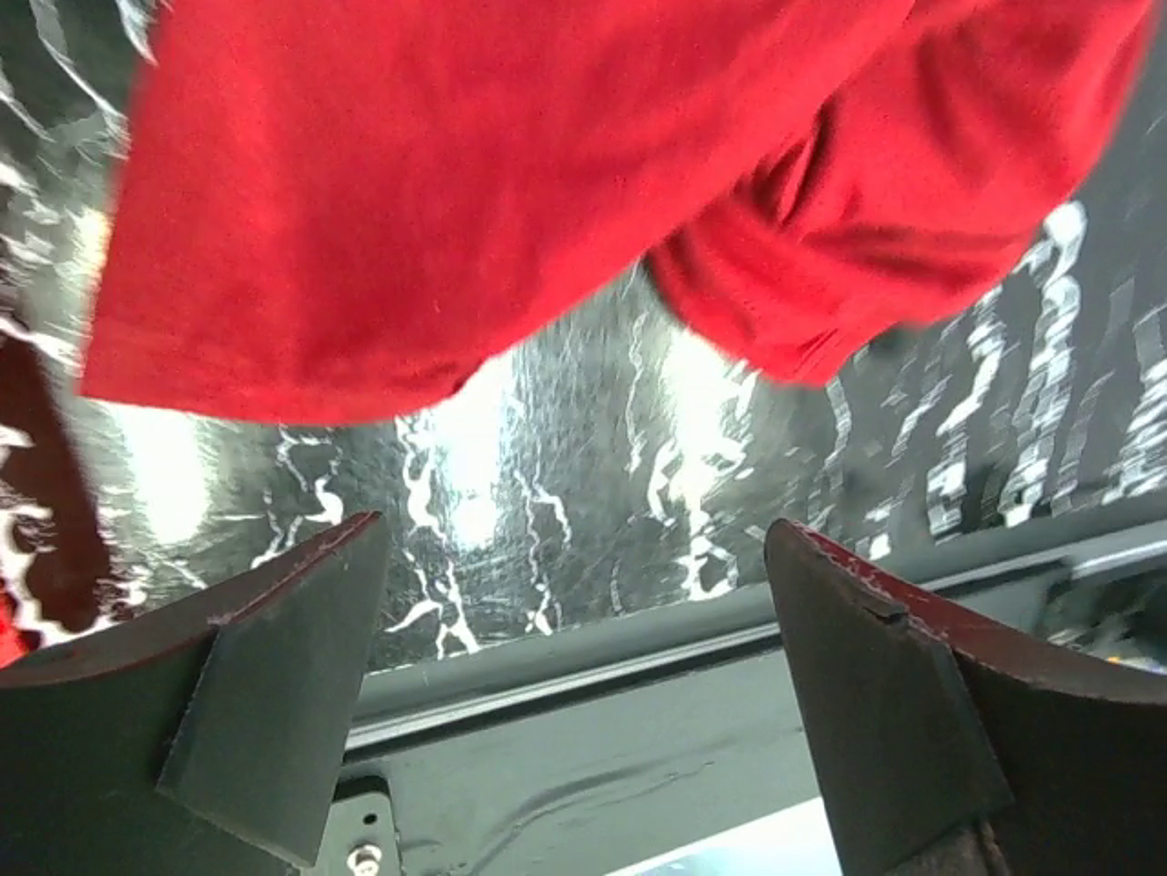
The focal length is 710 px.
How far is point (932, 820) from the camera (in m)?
0.081
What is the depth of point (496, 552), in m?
0.301
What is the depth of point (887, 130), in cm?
24.4
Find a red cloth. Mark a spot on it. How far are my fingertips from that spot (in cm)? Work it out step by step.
Where the fingertips would meet: at (577, 537), depth ~ 14.9 cm
Red cloth: at (374, 187), depth ~ 23.3 cm
Ahead = object depth - fingertip depth = 23.3 - 14.9 = 8.4 cm
Right of the fingertips ~ -6.8 cm
Down from the fingertips ~ -10.4 cm
Total distance = sqrt(ahead**2 + right**2 + down**2) = sqrt(8.4**2 + (-6.8)**2 + (-10.4)**2) = 15.0 cm
